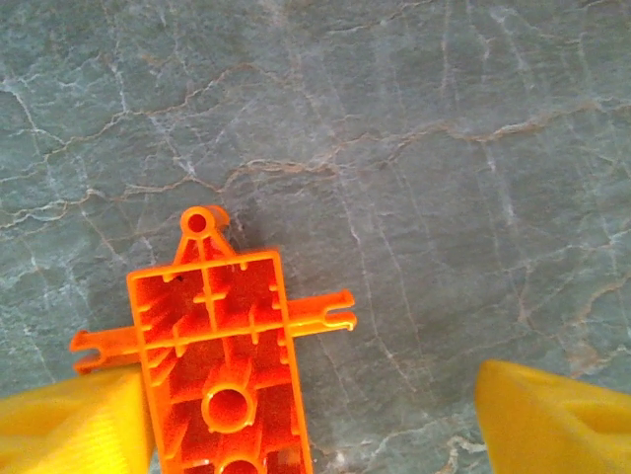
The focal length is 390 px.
Camera-to-pixel (80, 260) range in millimetres? -> Somewhere near 100mm.
From where this photo was taken, how far away is pixel (342, 284) in millimetres? -> About 106mm.
Compute the depth of pixel (439, 411) in camera coordinates. Give it in millimetres. -> Looks like 110mm.
What's the depth of pixel (247, 133) in this frame in millimetres? -> It's roughly 102mm from the lens.
Quick one: pixel (194, 268) or pixel (427, 422), which is farther out from the camera? -> The more distant is pixel (427, 422).
Tell me how far into the scene pixel (97, 182) sits, measured from the camera. Give it in millimetres. -> 99mm or so.
Could you work out the distance between pixel (194, 268) and pixel (97, 182) in millimetres? -> That's roughly 43mm.
